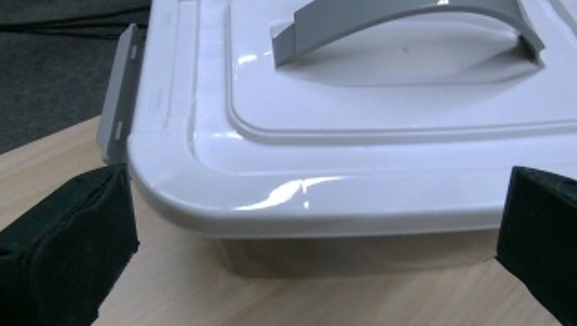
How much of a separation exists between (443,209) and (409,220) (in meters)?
0.014

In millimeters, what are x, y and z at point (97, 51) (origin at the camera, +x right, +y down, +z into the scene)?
(-634, -370, 1286)

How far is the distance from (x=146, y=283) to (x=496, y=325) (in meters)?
0.220

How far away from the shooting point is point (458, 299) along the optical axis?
25.3 cm

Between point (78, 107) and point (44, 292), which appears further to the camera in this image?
point (78, 107)

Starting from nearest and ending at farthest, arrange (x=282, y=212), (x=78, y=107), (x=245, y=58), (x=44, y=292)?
(x=44, y=292)
(x=282, y=212)
(x=245, y=58)
(x=78, y=107)

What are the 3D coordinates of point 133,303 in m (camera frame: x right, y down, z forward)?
(-0.095, 0.086, 0.238)

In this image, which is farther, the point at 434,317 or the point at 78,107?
the point at 78,107

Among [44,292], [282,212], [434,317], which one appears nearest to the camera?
[44,292]

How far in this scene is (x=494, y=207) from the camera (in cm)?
16.0

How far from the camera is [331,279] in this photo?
0.837ft

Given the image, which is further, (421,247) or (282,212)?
(421,247)

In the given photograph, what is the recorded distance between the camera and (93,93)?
117.8 centimetres

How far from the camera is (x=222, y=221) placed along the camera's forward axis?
0.506 ft

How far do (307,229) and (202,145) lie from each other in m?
0.062

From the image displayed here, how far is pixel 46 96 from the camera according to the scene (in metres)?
1.160

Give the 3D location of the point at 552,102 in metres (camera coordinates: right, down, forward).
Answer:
(0.135, -0.031, 0.202)

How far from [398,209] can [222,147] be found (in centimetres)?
8.1

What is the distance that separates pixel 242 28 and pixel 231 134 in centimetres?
8.0

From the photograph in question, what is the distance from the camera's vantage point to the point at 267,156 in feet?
0.580

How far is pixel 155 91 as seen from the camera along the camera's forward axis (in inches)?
7.56

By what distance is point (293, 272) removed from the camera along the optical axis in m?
0.256

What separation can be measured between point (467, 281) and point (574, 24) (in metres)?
0.177
